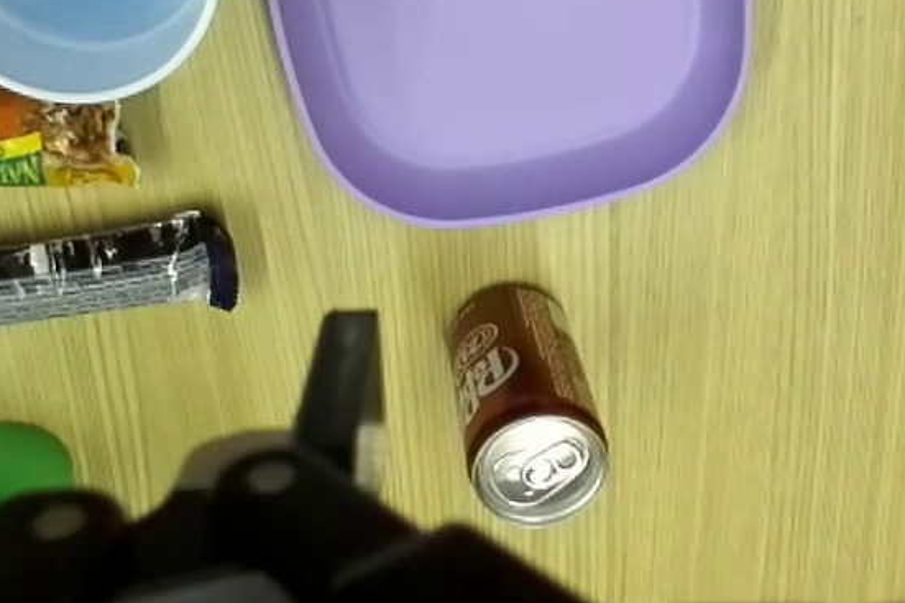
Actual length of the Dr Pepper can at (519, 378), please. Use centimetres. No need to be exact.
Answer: 11
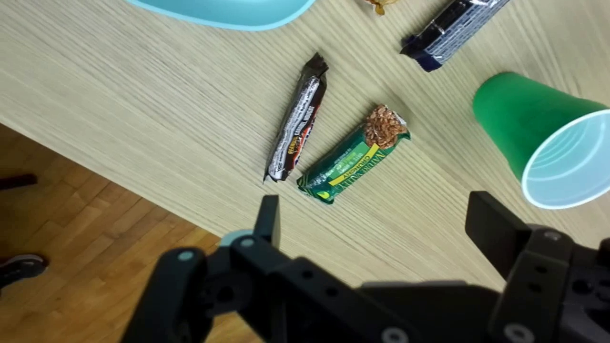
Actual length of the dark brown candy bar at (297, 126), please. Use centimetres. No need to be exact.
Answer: 13
